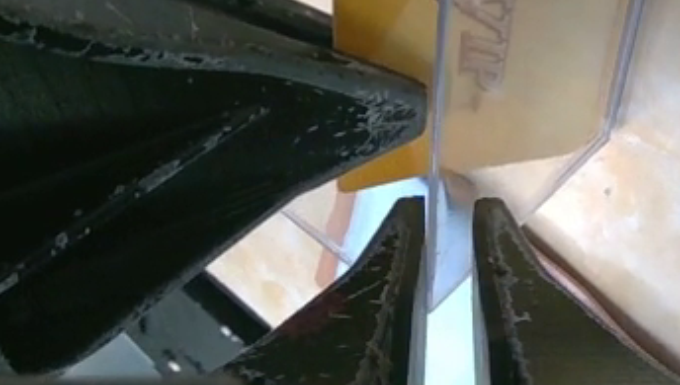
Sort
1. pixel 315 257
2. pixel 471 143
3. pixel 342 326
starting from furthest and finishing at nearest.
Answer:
pixel 315 257 > pixel 471 143 > pixel 342 326

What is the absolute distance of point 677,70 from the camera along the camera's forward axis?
6.32 inches

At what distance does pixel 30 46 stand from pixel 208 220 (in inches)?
1.89

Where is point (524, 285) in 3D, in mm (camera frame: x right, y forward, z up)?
(22, 102, -11)

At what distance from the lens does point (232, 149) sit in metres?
0.139

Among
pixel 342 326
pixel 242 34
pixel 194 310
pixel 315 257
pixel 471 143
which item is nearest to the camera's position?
pixel 342 326

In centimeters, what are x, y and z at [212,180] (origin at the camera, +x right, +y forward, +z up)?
(-2.0, 14.2, 0.2)

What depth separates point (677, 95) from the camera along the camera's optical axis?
164mm

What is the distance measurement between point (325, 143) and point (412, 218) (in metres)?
0.025

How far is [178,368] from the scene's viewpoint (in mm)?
536

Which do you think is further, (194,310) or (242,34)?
(194,310)

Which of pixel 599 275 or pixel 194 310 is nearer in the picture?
pixel 599 275

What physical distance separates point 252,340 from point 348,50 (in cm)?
31.7

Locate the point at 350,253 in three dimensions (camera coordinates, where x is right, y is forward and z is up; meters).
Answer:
(0.005, 0.293, -0.020)

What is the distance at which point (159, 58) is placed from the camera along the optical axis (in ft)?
0.373

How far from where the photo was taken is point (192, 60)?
11.7cm

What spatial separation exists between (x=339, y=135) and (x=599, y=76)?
60 mm

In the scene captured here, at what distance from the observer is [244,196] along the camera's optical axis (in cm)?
14.9

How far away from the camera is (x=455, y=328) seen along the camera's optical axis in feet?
0.873

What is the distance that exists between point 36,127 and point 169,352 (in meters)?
0.435

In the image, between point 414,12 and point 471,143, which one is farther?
point 471,143

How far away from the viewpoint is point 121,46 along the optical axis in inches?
4.25
